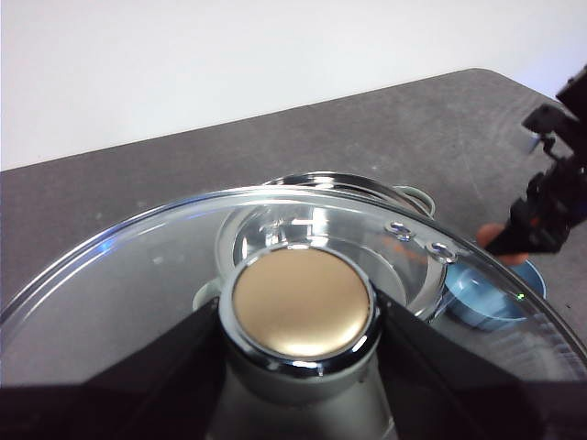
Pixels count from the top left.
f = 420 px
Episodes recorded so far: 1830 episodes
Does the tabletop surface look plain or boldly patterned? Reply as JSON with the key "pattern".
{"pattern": "plain"}
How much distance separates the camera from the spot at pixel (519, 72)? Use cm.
approximately 121.2 centimetres
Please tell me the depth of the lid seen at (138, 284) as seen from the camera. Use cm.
approximately 17.8 centimetres
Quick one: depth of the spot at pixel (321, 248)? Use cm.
approximately 11.7 centimetres
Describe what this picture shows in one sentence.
A clear lid with a tan-topped knob is held close to the camera, with a shiny metal pot, a blue bowl and a dark gripper behind it on a dark table.
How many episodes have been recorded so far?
1830 episodes
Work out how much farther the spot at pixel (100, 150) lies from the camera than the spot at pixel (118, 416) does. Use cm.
approximately 73.3 centimetres
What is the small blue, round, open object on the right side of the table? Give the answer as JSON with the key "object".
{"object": "bowl"}
